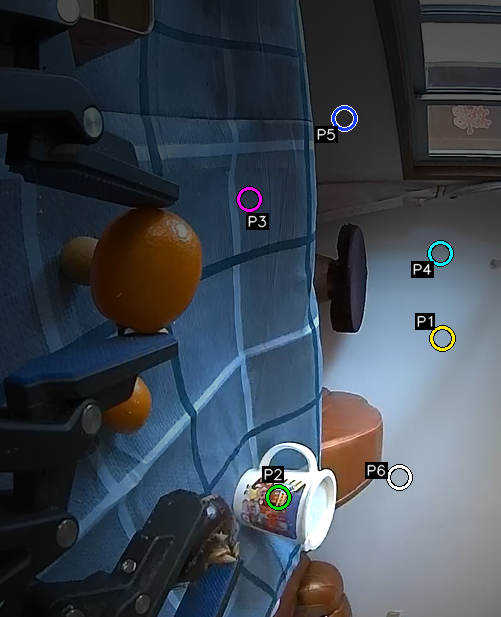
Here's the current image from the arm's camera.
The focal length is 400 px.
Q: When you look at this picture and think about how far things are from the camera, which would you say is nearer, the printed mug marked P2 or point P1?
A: the printed mug marked P2
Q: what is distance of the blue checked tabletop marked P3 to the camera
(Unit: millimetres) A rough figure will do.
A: 365 mm
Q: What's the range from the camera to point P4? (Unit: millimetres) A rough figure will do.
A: 2369 mm
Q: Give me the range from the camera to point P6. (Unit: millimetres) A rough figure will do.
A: 2248 mm
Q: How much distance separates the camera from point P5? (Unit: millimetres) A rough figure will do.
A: 1732 mm
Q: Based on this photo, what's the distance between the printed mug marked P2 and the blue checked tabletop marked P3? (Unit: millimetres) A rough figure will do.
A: 314 mm
